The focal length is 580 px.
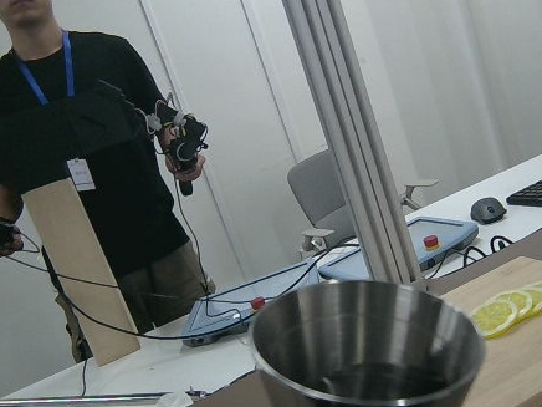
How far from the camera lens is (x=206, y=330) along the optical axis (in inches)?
45.58

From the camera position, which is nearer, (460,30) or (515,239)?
(515,239)

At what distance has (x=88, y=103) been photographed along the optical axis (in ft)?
3.991

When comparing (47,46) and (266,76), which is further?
(266,76)

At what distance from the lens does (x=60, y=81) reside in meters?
1.495

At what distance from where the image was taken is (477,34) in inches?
104.99

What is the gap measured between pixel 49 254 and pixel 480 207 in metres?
0.941

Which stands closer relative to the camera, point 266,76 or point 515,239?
point 515,239

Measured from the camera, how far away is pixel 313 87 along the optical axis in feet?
2.296

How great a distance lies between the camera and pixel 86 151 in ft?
4.016

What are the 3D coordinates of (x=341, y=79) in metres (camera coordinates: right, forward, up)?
(0.085, 0.696, 0.150)

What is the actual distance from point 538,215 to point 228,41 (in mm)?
1821

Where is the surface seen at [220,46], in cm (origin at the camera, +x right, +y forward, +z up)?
(-22.5, 265.5, 70.7)

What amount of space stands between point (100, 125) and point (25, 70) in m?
0.396

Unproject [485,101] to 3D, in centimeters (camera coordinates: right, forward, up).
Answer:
(100.6, 266.2, 48.0)

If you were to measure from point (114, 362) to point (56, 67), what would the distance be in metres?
0.747

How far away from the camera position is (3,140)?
3.880 feet

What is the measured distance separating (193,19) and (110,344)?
1757mm

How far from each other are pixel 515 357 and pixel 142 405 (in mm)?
640

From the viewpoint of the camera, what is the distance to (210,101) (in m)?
2.661

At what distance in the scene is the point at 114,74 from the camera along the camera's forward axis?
1.559 metres

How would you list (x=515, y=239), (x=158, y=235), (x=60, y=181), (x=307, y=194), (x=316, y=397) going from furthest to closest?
1. (x=307, y=194)
2. (x=158, y=235)
3. (x=60, y=181)
4. (x=515, y=239)
5. (x=316, y=397)

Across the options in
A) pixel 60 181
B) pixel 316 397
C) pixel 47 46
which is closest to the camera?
pixel 316 397
